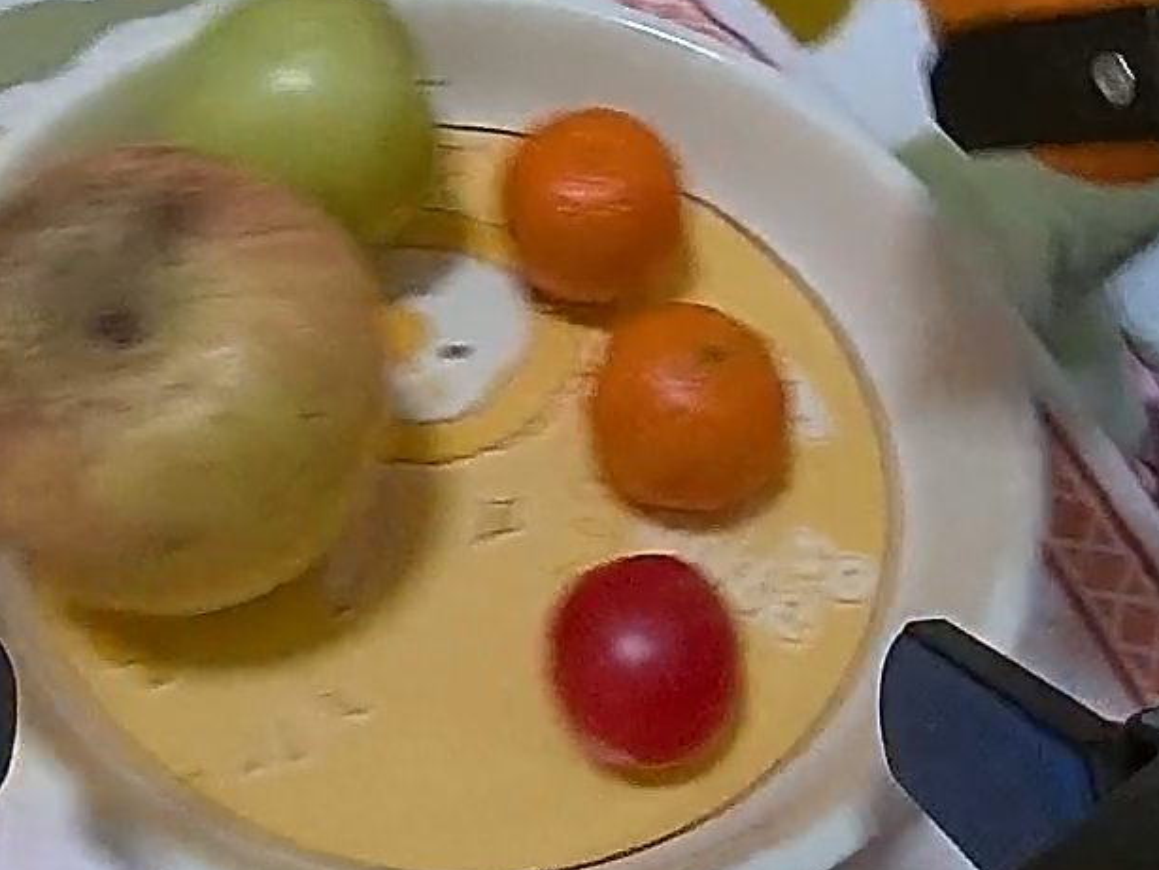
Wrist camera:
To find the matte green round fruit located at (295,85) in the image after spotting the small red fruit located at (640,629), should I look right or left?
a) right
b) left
b

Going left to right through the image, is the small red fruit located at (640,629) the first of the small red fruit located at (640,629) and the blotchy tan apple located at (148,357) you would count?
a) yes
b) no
b

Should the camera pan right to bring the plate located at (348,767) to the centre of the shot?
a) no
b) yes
a

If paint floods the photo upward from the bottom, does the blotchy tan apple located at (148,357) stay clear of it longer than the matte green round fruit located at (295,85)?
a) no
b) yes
a

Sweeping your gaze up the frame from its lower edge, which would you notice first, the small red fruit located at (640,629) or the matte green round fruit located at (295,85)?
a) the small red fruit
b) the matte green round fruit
a

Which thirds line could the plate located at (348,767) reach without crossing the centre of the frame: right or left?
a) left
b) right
a

